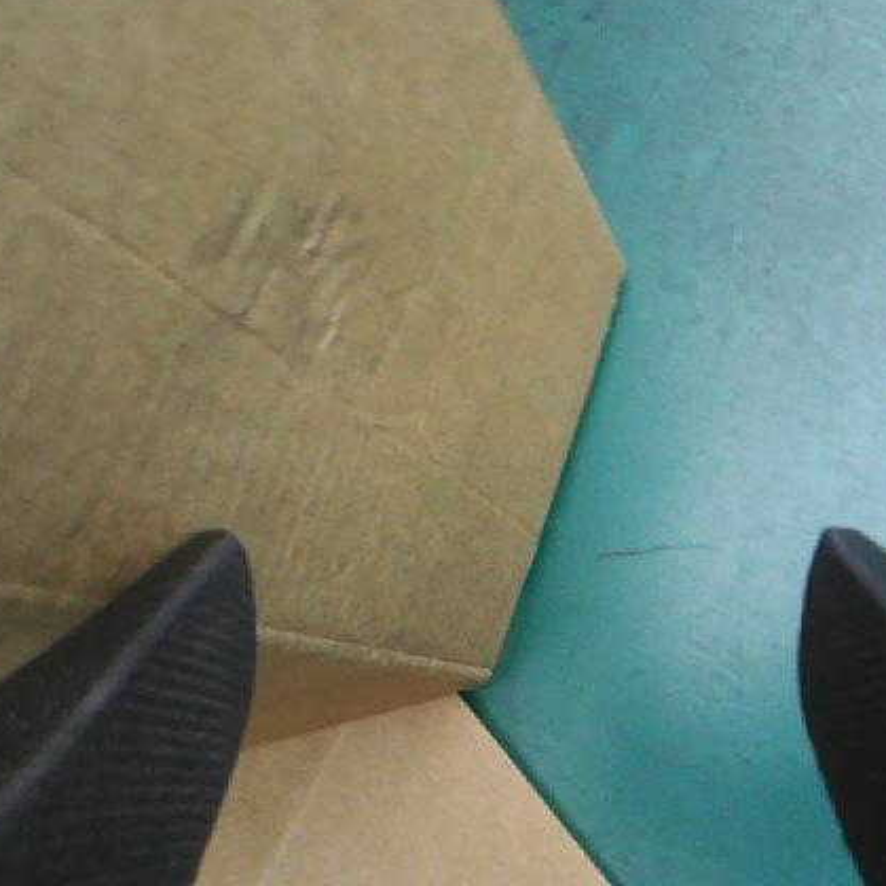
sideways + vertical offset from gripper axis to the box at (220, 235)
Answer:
Left 3.3 centimeters; up 4.2 centimeters
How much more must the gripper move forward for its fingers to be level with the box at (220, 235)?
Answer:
0.9 centimeters
